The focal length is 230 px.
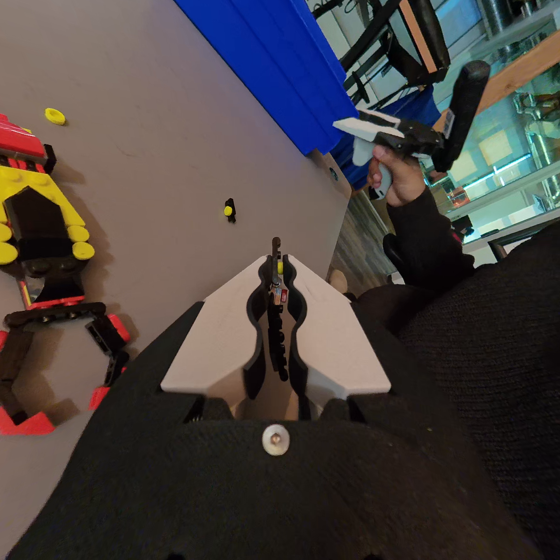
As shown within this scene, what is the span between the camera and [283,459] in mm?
48

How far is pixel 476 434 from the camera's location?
6.74 inches

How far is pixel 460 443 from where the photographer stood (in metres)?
0.053

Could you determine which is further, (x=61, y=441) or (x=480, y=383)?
(x=480, y=383)

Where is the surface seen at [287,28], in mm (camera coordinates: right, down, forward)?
(9, -287, 268)

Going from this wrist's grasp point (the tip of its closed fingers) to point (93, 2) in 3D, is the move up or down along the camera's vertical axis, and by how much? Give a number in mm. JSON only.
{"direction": "up", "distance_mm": 206}

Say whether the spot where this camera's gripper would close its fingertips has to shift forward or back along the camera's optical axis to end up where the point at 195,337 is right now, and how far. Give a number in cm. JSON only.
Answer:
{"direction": "back", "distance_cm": 7.3}

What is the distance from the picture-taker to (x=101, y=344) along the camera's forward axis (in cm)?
10.4

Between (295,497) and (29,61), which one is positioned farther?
(29,61)

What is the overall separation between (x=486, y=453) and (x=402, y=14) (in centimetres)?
169.6

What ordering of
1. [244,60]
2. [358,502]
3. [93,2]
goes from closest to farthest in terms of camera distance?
1. [358,502]
2. [93,2]
3. [244,60]

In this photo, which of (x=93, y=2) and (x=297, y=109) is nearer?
(x=93, y=2)

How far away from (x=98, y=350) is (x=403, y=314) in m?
0.288

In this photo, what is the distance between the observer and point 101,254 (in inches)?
4.82

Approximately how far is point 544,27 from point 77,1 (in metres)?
4.800

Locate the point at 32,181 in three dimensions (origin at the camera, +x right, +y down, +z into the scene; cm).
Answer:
(-10.3, -4.1, 9.8)

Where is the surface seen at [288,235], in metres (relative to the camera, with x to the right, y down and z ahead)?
(0.010, -0.051, 0.269)

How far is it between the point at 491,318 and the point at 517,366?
4.9 cm

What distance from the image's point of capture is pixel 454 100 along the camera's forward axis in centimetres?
31.7

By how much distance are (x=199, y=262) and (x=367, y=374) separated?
0.134 m

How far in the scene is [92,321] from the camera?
10.1 centimetres

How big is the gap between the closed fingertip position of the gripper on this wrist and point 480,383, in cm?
18.9

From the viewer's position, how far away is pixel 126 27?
0.667ft

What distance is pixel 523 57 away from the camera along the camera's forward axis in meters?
1.796

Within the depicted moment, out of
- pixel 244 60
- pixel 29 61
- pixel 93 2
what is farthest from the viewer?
pixel 244 60

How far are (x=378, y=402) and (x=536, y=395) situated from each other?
0.193 meters

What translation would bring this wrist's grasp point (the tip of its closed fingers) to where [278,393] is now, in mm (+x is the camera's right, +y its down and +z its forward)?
(-1, 98, 20)
